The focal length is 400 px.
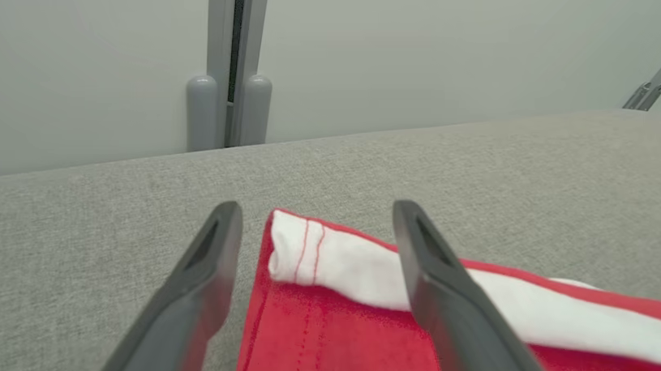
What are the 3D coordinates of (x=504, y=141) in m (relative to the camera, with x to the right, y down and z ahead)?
(0.148, -0.037, 0.336)

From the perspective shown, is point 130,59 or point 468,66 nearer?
point 130,59

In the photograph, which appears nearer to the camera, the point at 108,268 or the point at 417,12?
the point at 108,268

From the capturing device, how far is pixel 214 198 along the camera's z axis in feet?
0.68

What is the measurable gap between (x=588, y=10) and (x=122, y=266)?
0.80 m

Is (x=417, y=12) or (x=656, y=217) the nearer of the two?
(x=656, y=217)

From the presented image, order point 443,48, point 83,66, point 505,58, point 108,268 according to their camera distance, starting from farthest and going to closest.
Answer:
point 505,58
point 443,48
point 83,66
point 108,268

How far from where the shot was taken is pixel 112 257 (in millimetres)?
167

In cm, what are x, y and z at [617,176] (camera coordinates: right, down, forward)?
(24.5, -0.8, 33.6)

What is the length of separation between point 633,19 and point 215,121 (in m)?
0.78

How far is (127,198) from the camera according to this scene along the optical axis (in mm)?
195

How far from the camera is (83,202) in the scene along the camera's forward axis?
18.8 centimetres

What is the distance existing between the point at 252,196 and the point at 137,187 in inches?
2.31

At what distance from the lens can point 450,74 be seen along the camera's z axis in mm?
678

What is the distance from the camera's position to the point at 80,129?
0.49 metres

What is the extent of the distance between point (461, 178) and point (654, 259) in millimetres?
134

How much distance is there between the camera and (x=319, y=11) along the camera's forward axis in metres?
0.48

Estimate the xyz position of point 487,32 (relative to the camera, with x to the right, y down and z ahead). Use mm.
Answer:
(250, -244, 631)

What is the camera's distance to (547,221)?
256 millimetres

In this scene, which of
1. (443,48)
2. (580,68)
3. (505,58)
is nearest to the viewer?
(443,48)

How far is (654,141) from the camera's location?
429 mm

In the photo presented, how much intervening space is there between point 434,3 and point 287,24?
0.689 ft

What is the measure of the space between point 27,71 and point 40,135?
0.306ft
